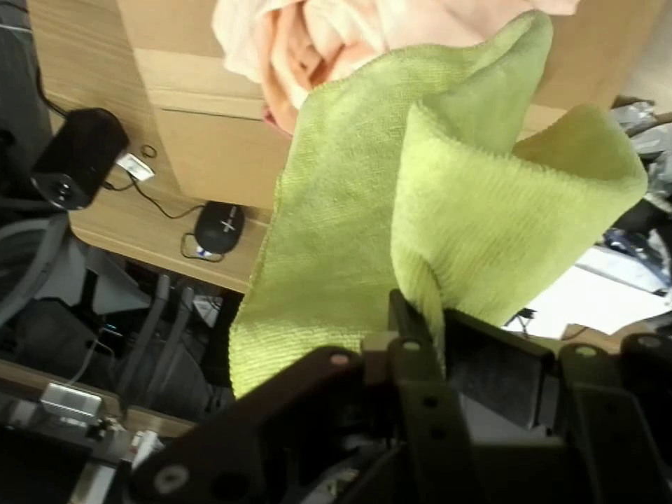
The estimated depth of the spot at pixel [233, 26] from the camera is 17.0 inches.
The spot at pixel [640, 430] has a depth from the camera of 3.4 inches.
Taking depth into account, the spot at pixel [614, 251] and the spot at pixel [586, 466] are 38.2 inches apart.
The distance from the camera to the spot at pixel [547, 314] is 46.5 inches.
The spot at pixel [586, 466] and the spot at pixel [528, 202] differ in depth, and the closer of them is the spot at pixel [586, 466].
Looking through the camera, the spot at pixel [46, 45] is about 33.5 inches away.
